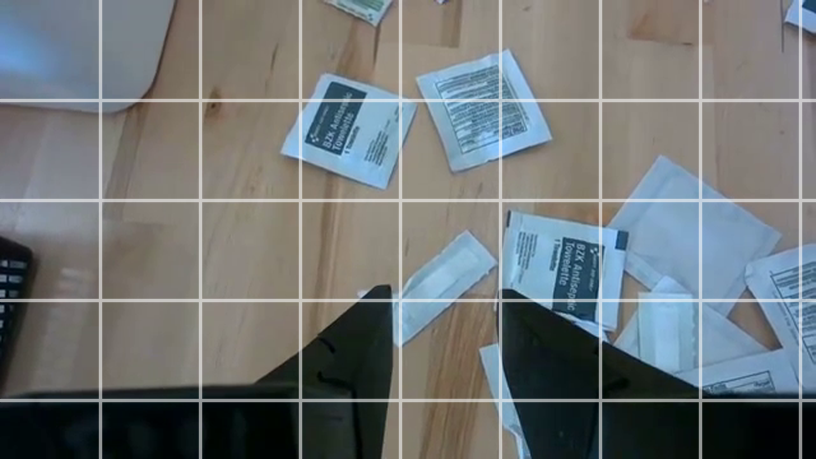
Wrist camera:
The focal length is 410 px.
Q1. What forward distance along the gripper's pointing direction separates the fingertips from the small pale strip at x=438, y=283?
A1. Around 78mm

